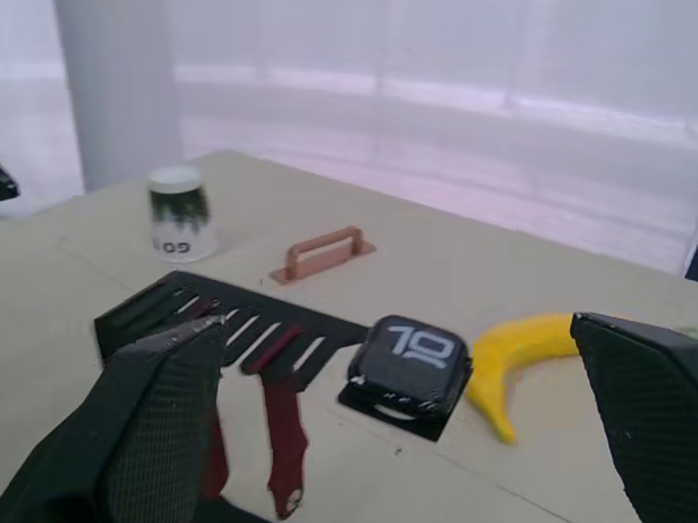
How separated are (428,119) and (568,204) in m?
0.254

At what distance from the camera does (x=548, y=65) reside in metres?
0.715

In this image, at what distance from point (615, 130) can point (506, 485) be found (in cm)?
55.5

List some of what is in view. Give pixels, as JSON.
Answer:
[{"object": "straps", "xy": [279, 419]}]

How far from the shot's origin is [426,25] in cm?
78.2

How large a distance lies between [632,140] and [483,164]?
0.210 metres

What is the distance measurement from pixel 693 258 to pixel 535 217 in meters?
0.217

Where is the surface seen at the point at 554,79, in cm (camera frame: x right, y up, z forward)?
(28.4, 25.0, 71.9)

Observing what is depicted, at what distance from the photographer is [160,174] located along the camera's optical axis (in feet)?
1.903

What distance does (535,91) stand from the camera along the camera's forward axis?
0.738 meters

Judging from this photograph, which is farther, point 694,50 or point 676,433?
point 694,50

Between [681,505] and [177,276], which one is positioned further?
[177,276]

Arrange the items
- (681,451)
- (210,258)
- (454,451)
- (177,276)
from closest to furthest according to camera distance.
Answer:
(681,451) → (177,276) → (454,451) → (210,258)

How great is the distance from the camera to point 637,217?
0.726m

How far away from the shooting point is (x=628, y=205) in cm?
72.6

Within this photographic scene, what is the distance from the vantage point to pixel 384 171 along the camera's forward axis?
3.019 feet

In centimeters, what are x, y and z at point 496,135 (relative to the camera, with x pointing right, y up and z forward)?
(22.4, 19.1, 79.1)

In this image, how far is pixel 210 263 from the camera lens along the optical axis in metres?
0.584
